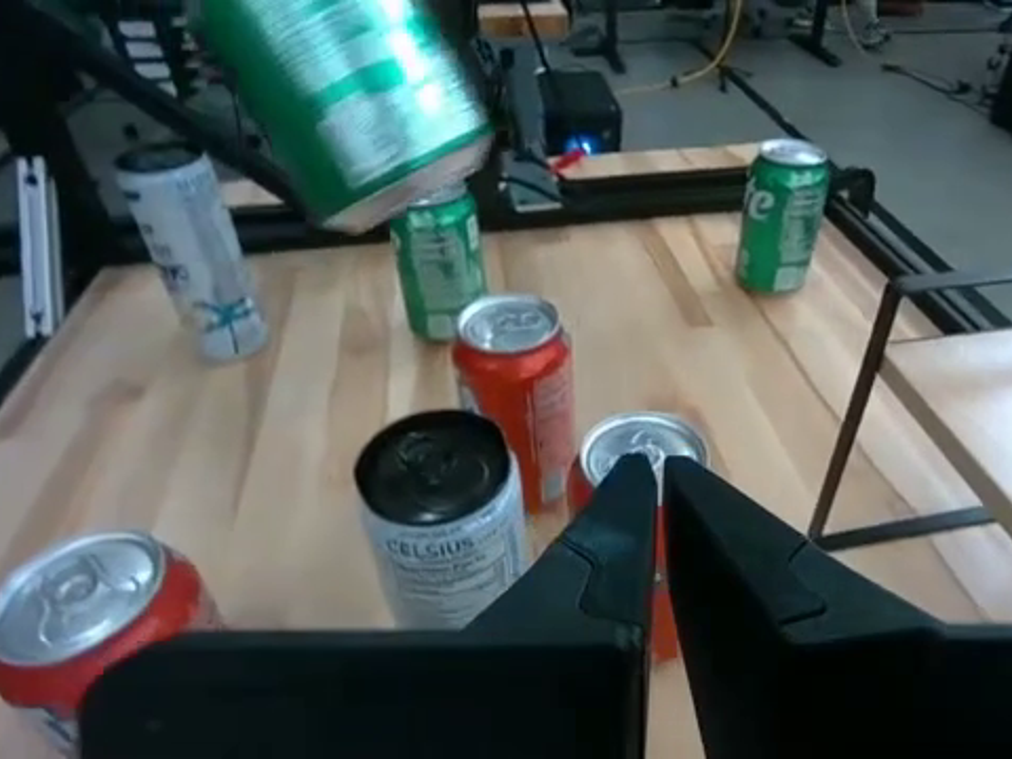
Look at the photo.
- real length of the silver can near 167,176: 16.0 centimetres.
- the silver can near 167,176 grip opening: 5.6 centimetres.
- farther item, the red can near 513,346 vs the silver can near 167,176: The silver can.
